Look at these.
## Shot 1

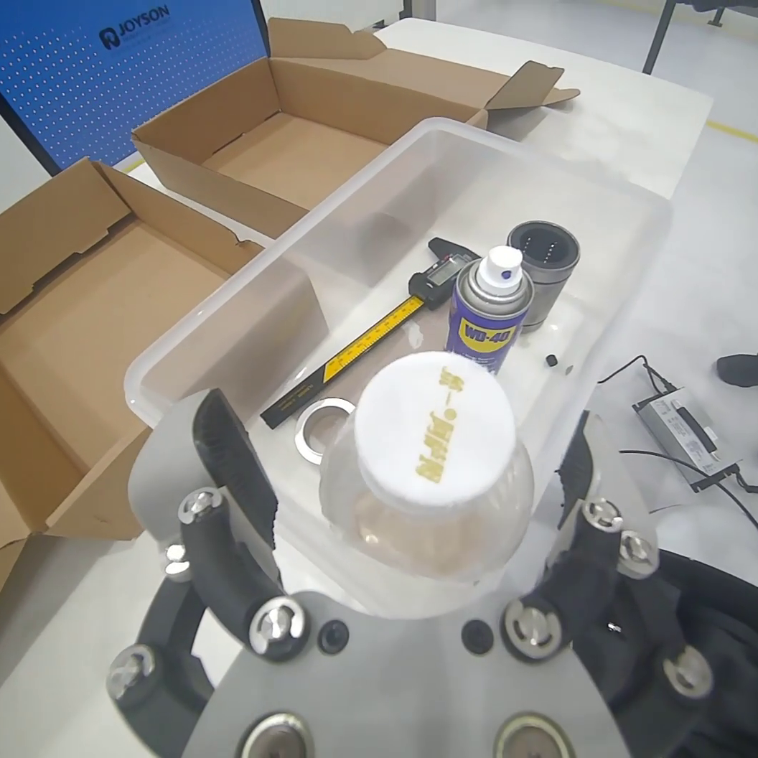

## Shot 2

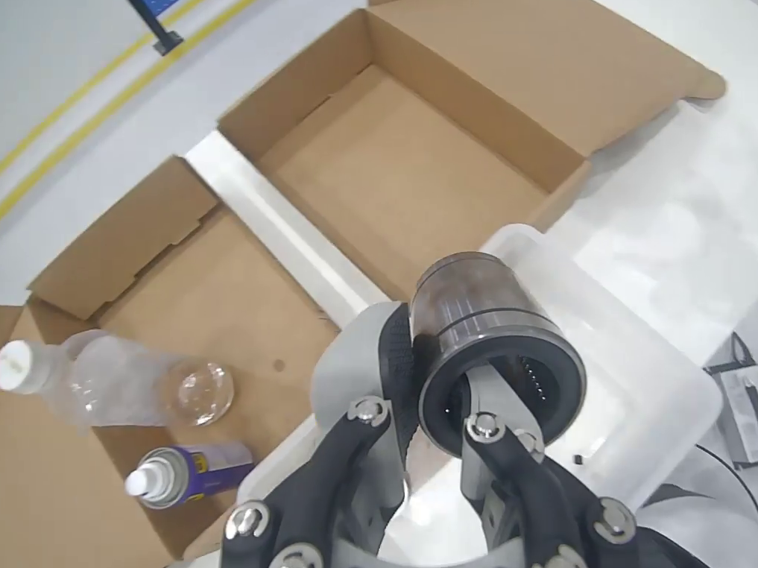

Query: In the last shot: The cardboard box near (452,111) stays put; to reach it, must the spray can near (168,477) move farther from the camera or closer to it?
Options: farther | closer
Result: farther
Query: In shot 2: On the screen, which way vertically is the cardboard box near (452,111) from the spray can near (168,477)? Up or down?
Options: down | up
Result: up
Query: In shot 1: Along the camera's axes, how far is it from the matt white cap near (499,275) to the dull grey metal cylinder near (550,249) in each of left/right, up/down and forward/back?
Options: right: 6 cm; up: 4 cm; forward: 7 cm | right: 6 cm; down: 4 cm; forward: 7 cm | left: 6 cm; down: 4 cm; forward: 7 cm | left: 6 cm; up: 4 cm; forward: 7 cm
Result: right: 6 cm; up: 4 cm; forward: 7 cm
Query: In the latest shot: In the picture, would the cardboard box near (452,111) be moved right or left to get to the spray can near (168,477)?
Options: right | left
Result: left
